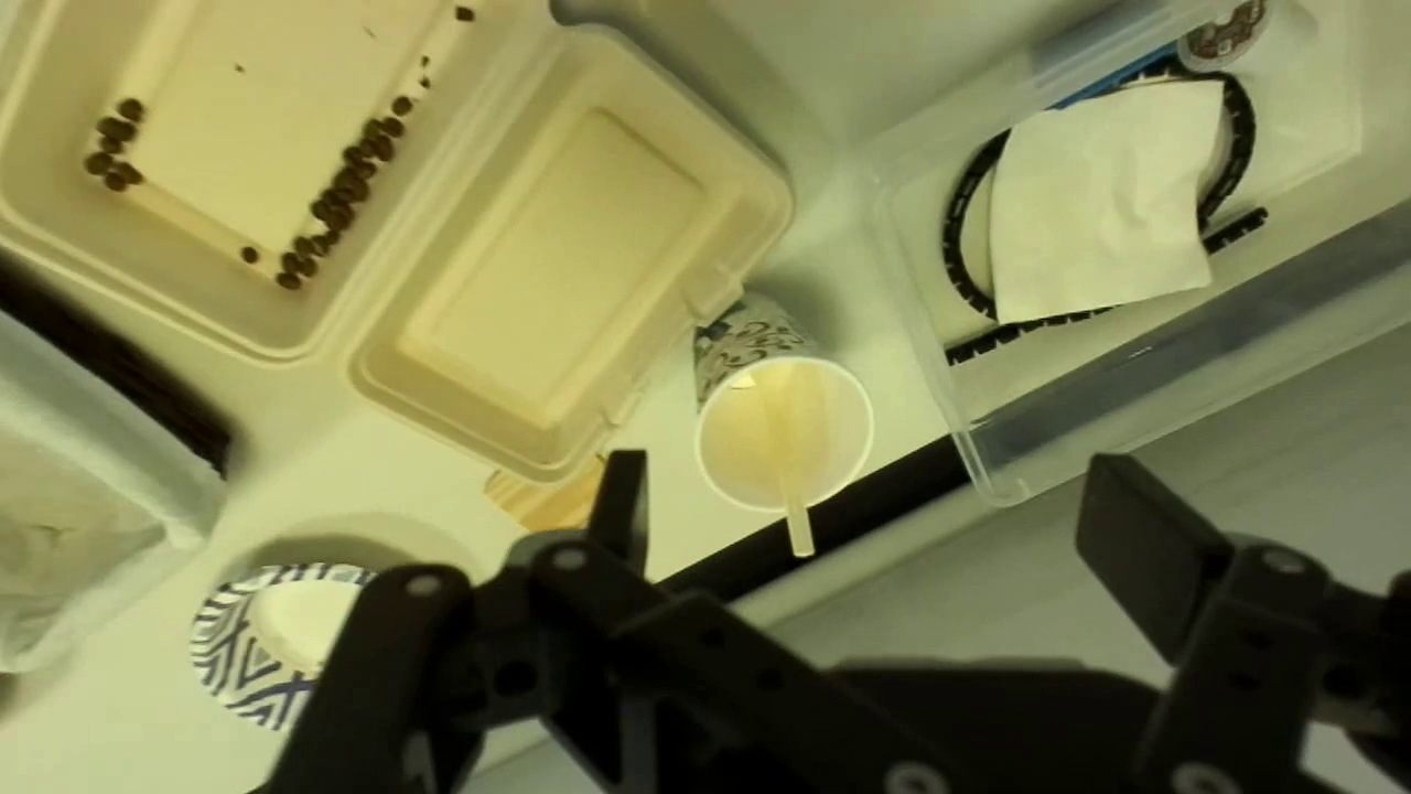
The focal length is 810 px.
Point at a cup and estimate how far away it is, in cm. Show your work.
Pixel: (786, 428)
Endpoints: (694, 347), (842, 487)
Span in pixels = √((842 - 694)² + (487 - 347)²) = 204 px
Physical span ≈ 11.1 cm
Distance = focal length · physical span / span in pixels = 810 · 11.1 / 204 = 44.1 cm
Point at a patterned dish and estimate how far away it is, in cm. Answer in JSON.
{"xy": [271, 615], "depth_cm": 52.7}
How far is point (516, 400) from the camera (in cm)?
48.4
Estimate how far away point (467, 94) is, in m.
0.37
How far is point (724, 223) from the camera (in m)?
0.45
